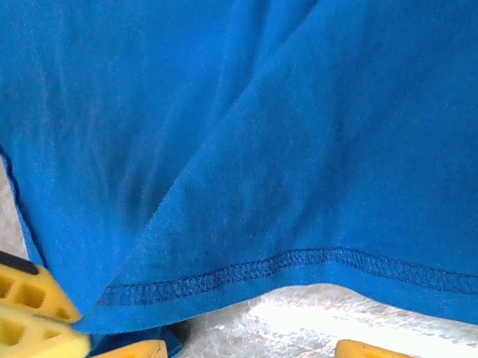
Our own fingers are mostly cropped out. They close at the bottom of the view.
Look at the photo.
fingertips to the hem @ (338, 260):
8.1 centimeters.
